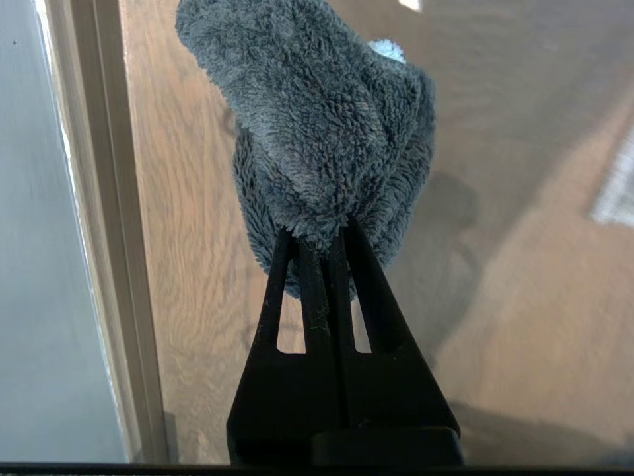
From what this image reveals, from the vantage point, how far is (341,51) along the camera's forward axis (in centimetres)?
12.5

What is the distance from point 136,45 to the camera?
34.5cm

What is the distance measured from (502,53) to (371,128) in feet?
0.783

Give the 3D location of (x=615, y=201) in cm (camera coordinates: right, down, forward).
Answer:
(22.8, -2.7, 34.9)

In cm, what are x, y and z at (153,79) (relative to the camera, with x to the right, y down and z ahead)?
(-13.9, -13.5, 35.8)

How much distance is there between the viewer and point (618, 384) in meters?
0.442

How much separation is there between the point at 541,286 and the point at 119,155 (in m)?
0.397

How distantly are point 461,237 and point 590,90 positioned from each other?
142mm

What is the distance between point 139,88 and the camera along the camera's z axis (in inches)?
14.33

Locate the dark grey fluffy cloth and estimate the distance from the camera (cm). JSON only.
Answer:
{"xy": [321, 133], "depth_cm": 12.0}

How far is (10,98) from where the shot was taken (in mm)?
268

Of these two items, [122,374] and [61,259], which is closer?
[61,259]

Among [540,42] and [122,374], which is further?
[122,374]

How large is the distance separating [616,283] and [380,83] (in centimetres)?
35.8

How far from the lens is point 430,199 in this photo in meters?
0.377

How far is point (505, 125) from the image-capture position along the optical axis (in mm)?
337

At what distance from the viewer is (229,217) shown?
0.420 metres

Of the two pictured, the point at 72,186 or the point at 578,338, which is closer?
the point at 72,186
